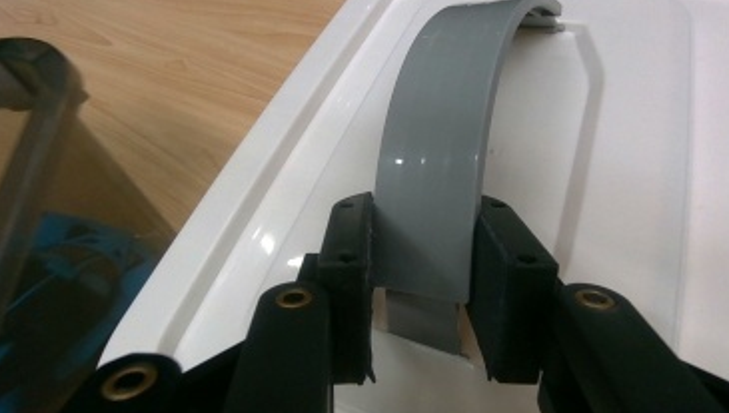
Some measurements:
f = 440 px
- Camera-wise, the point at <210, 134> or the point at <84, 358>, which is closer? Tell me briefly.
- Should be the point at <84, 358>.
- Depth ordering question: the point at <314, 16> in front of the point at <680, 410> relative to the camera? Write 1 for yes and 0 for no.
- 0
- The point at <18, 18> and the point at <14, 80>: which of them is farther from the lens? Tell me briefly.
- My answer is the point at <18, 18>.
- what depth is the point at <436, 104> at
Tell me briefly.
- 10.2 centimeters, roughly.
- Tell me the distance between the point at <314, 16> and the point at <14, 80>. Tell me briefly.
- approx 22.9 centimeters
